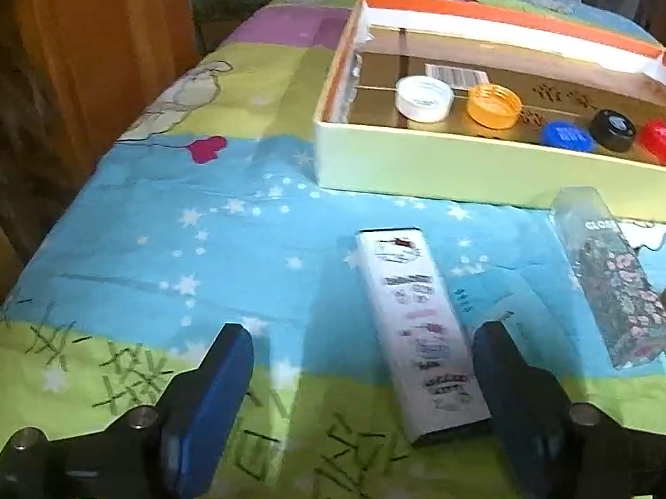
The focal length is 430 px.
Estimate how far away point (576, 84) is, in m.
0.282
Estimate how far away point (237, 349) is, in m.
0.102
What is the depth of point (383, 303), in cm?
13.6
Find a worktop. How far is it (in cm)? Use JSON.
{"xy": [160, 262], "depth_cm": 15.1}
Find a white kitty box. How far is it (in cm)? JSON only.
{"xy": [421, 330], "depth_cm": 13.0}
